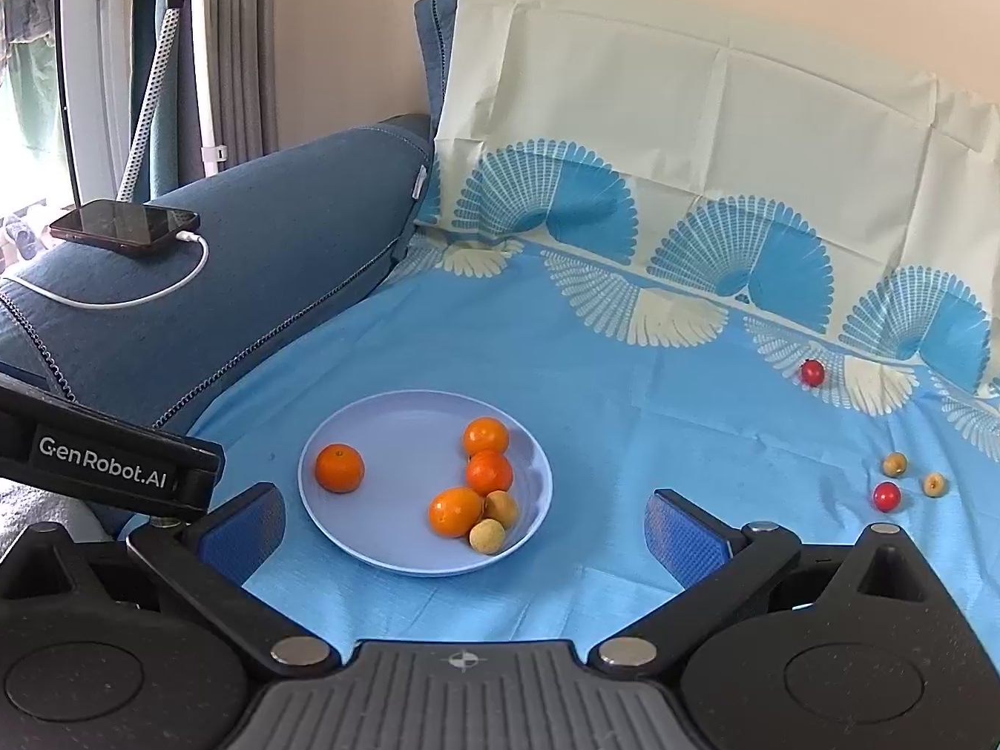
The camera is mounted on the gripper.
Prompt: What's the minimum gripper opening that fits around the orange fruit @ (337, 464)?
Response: around 3.8cm

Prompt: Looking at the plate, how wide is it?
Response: around 19.3cm

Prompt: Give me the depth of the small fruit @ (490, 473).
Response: around 41.4cm

